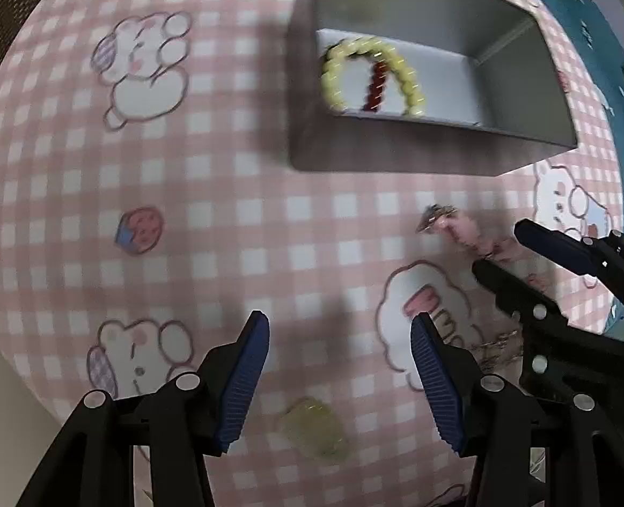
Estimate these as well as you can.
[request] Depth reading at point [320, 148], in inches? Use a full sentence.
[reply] The image puts point [320, 148] at a depth of 5.1 inches.
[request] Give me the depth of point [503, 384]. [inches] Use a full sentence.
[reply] The depth of point [503, 384] is 2.7 inches.
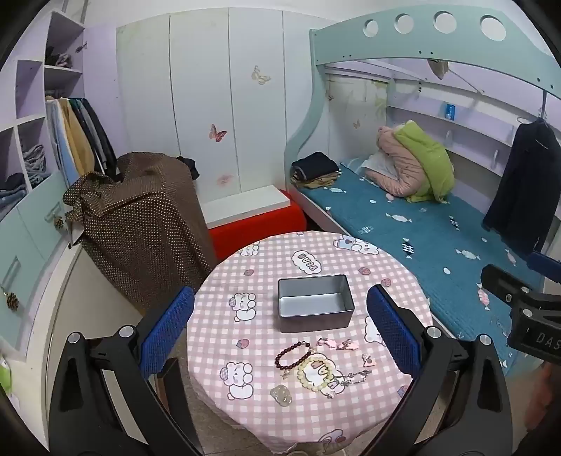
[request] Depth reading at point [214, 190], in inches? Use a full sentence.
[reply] The image puts point [214, 190] at a depth of 60.6 inches.
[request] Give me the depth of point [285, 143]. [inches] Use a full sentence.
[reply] The depth of point [285, 143] is 62.1 inches.
